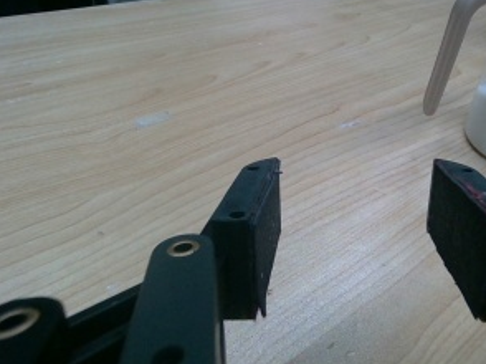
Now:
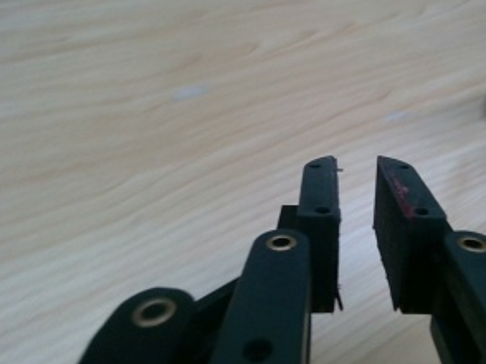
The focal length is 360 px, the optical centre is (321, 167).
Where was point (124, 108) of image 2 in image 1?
[88, 138]
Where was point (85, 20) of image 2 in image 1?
[47, 67]
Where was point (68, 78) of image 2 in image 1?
[31, 117]
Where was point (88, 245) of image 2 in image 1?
[53, 259]
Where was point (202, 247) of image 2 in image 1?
hidden
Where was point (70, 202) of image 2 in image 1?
[34, 223]
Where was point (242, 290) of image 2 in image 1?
on the gripper
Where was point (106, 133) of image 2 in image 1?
[70, 160]
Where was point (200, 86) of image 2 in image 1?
[162, 114]
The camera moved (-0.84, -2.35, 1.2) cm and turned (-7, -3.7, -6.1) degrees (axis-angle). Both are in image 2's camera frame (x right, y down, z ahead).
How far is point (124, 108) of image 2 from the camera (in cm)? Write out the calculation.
Same point in image 1: (88, 138)
Lens distortion: small
Corrected for the turn = (88, 138) rotated by (7, 3.7, 6.1) degrees = (122, 72)
Parallax in y = 72 - 108 = -36 px
Pixels from centre = 72 - 167 = -95 px
Depth = (focal length · move down - pixels from centre · move ahead) / parallax = (360 · (-2.35) - (-95) · 1.2) / (-36) = (-846 - (-114)) / (-36) = -732 / (-36) = 20.3 cm
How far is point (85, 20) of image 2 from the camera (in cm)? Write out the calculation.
Same point in image 1: (47, 67)
Lens distortion: small
Corrected for the turn = (47, 67) rotated by (7, 3.7, 6.1) degrees = (85, -4)
Parallax in y = -4 - 20 = -24 px
Pixels from centre = -4 - 167 = -171 px
Depth = (focal length · move down - pixels from centre · move ahead) / parallax = (360 · (-2.35) - (-171) · 1.2) / (-24) = (-846 - (-205.2)) / (-24) = -640.8 / (-24) = 26.7 cm
